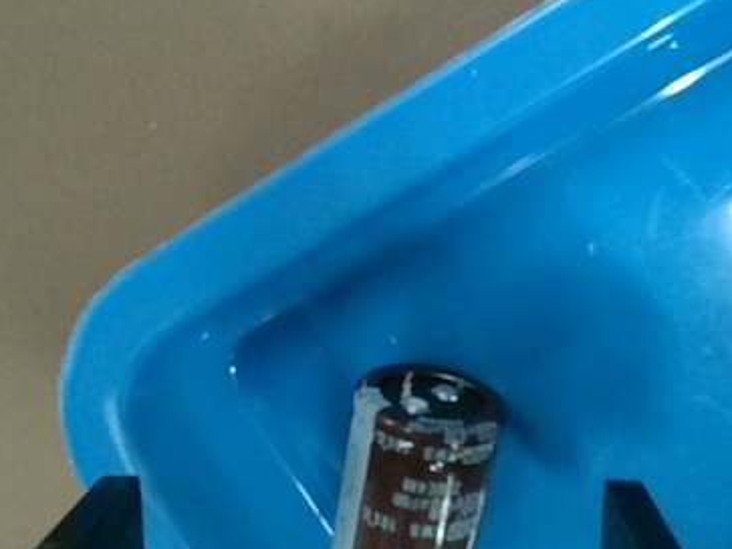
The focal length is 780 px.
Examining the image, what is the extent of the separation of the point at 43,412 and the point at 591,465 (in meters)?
0.13

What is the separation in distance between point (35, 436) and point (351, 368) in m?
0.08

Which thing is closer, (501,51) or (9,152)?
(501,51)

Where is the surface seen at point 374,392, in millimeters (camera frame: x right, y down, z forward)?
(2, 22, 152)

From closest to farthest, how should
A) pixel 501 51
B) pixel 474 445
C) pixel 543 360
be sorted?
pixel 501 51, pixel 474 445, pixel 543 360

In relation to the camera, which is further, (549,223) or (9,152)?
(9,152)

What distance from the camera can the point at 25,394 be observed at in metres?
0.20

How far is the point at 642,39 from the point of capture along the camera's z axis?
0.12m

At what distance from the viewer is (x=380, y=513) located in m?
0.15

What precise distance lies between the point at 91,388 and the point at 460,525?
0.244ft

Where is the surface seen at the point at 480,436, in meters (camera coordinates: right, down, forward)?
(0.021, 0.030, 0.145)

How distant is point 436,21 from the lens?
0.500 ft

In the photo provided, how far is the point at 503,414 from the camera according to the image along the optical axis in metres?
0.15

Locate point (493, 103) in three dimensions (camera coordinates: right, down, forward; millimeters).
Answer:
(20, -27, 123)

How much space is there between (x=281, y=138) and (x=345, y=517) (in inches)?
3.05

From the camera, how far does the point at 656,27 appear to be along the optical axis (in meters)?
0.12

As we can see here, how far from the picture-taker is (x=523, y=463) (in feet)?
0.56

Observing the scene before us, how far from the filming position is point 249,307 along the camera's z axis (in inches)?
6.30

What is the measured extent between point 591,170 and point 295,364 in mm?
76

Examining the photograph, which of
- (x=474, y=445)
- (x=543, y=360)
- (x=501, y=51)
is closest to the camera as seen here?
(x=501, y=51)

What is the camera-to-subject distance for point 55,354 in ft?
0.62

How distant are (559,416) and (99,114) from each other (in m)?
0.12

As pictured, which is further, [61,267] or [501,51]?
[61,267]
